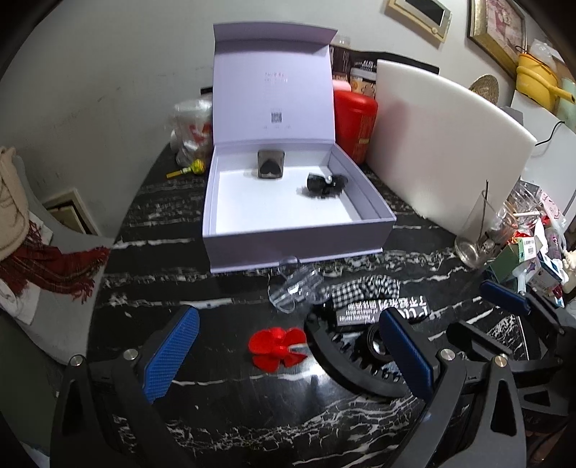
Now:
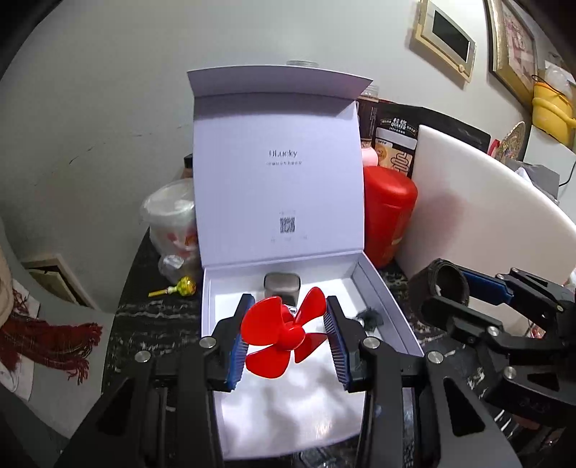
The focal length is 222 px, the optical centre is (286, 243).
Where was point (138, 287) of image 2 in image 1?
[157, 176]
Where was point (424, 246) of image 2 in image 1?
[386, 144]
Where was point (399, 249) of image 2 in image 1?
[368, 152]
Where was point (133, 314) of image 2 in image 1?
[152, 191]
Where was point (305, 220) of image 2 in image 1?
[290, 115]
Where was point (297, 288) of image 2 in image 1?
[281, 157]
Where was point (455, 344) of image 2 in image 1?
[421, 221]
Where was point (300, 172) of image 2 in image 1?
[286, 86]
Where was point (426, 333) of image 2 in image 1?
[392, 209]
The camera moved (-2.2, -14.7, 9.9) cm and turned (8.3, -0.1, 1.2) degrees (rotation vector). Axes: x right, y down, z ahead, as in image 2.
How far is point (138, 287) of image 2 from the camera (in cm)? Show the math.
In image 1: (157, 176)
Lens distortion: too large to triangulate
Estimated depth: about 29.9 cm
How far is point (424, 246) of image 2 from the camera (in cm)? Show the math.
In image 1: (386, 144)
Lens distortion: too large to triangulate
Estimated depth: about 30.0 cm
